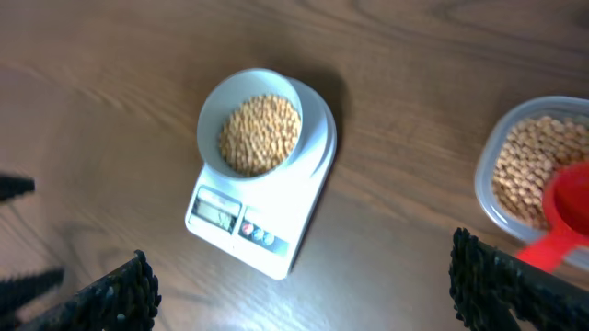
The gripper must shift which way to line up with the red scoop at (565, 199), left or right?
right

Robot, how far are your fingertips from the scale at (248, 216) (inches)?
10.5 inches

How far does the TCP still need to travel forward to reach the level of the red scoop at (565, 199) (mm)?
120 millimetres

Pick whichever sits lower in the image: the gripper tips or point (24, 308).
point (24, 308)

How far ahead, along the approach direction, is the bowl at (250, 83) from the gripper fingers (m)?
0.263 metres

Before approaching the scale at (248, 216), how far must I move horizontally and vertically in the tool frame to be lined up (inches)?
2.1 inches left and 5.3 inches down

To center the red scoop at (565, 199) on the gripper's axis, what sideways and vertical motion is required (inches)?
8.0 inches right and 1.8 inches down

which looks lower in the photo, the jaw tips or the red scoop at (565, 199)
the jaw tips

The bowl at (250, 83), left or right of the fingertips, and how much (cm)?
4.7 centimetres left

